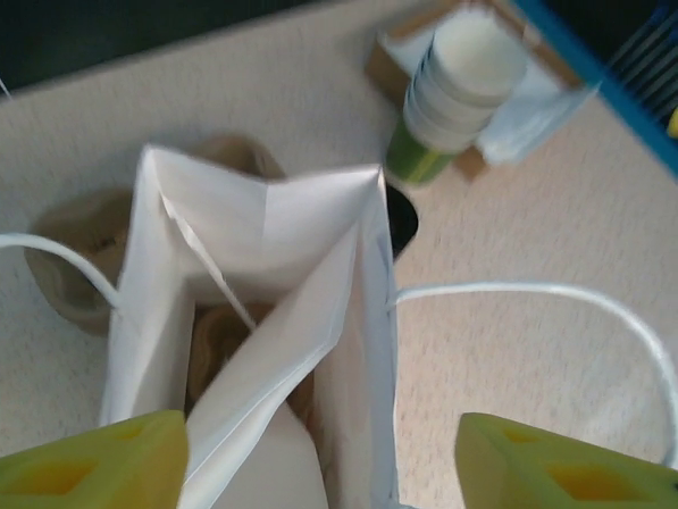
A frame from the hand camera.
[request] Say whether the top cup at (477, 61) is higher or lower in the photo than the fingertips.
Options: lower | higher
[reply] higher
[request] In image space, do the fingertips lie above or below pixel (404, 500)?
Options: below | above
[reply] above
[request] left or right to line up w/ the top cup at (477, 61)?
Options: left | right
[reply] right
